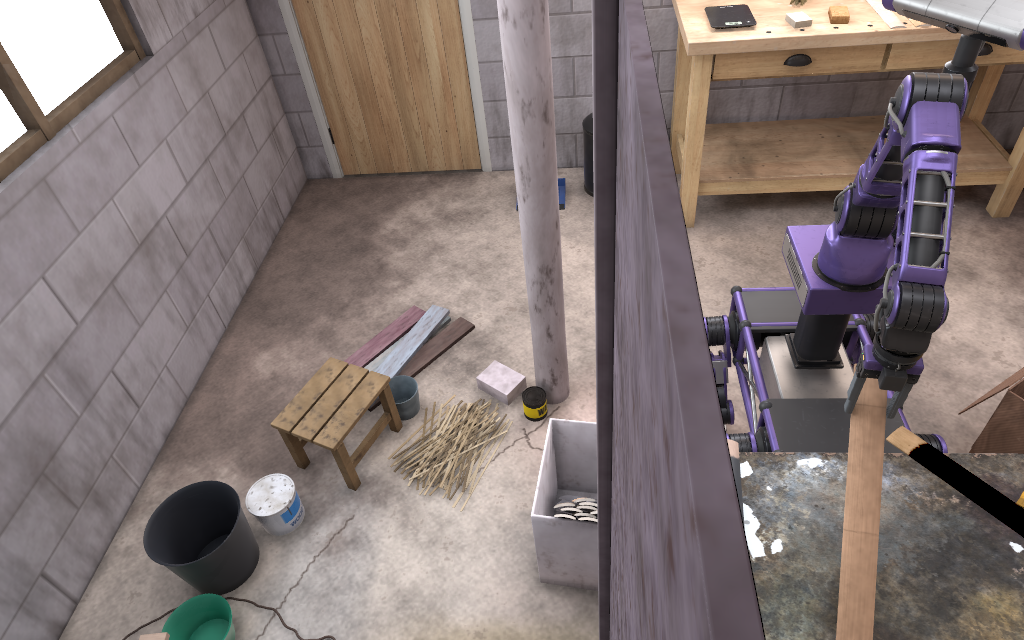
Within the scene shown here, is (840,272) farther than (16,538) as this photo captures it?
No

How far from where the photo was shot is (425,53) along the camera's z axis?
3.268 metres

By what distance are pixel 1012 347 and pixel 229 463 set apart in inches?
112.21

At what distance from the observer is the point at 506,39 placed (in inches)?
62.05

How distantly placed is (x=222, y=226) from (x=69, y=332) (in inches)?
38.32

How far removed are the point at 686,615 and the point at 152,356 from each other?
8.552ft

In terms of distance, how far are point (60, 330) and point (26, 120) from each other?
621mm

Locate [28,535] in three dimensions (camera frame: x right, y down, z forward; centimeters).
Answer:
(-135.0, 60.2, 188.3)

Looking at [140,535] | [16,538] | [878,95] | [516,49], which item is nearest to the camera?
[516,49]

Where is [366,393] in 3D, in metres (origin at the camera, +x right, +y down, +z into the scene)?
(-0.481, 0.243, 2.230)

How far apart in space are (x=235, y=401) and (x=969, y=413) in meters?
2.627

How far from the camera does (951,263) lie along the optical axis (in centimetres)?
280.1

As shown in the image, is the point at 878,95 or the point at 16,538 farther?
the point at 878,95

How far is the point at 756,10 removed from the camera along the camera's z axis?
2690mm

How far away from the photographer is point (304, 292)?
306.0cm

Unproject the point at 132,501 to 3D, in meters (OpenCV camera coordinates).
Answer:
(-1.300, 0.622, 2.309)

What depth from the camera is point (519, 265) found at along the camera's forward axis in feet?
10.031

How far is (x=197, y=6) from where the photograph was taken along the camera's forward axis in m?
2.748

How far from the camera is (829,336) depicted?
5.465 ft

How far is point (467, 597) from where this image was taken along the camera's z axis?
1.961 metres

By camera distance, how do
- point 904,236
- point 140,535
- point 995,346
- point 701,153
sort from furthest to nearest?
point 701,153 → point 995,346 → point 140,535 → point 904,236

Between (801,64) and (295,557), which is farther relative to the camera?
(801,64)

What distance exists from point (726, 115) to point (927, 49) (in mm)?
963
